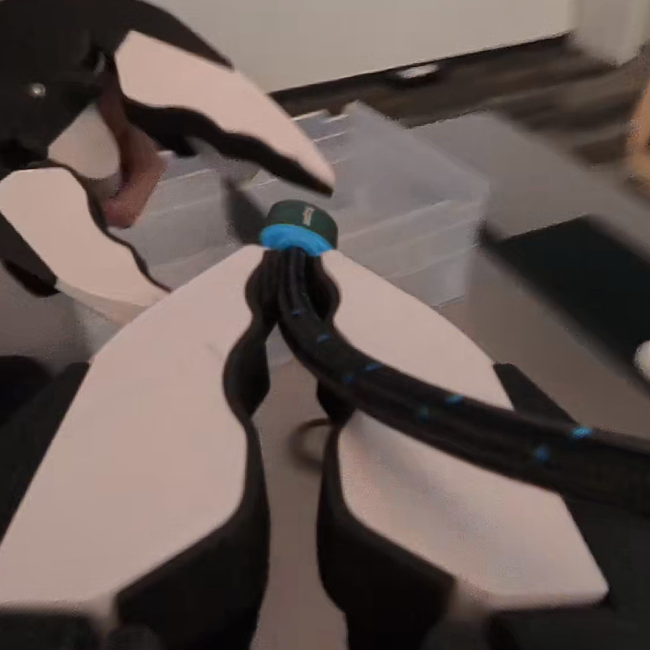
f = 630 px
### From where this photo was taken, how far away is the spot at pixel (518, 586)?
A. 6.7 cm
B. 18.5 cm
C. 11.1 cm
A.

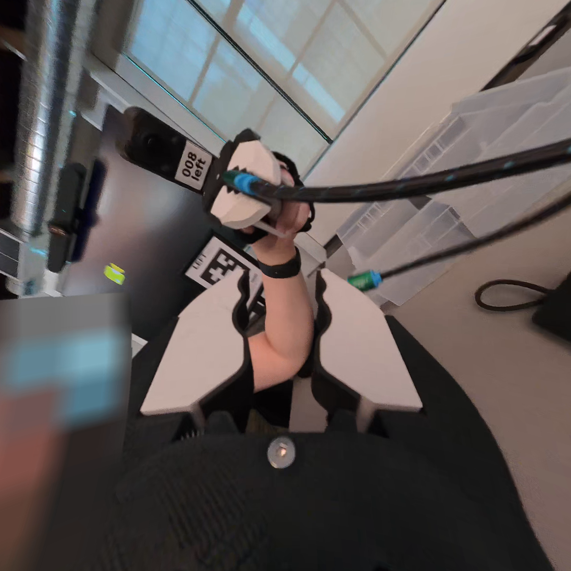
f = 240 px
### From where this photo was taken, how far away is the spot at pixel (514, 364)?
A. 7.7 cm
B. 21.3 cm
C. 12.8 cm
B.

